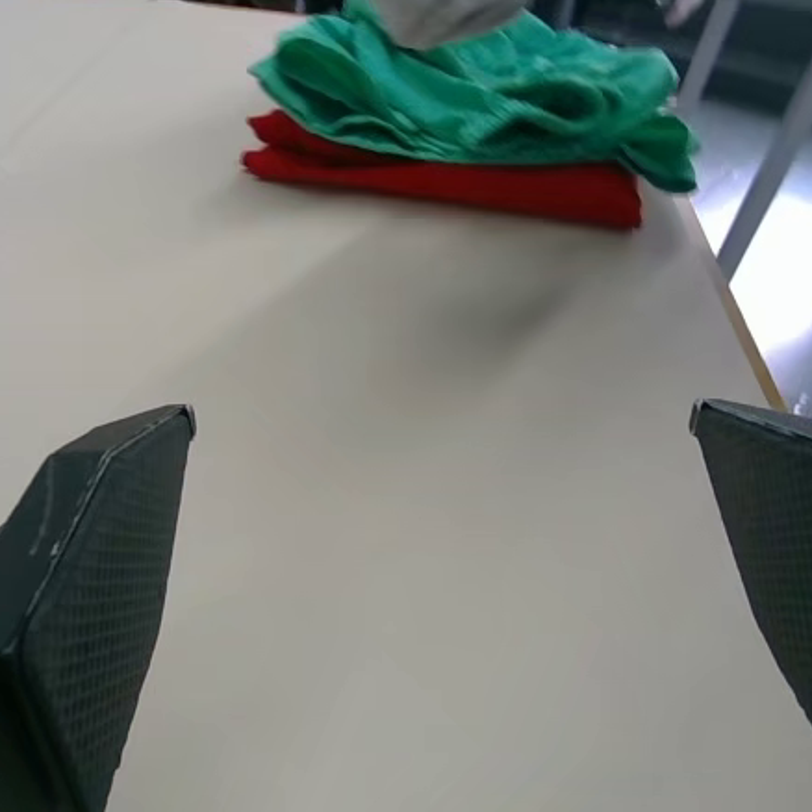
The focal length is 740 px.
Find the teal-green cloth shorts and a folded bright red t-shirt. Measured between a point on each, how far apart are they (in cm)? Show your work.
Teal-green cloth shorts: pixel (486, 88), depth: about 36.7 cm
Folded bright red t-shirt: pixel (460, 184), depth: about 35.8 cm
Offset across the image: about 5.3 cm
Depth offset = 36.7 - 35.8 = 0.9 cm
Straight-line distance = sqrt(offset across the image^2 + depth offset^2) = sqrt(5.3^2 + 0.9^2) = 5.4 cm
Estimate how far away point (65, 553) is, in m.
0.06
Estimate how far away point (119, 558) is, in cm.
7.1
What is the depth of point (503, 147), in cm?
35.5
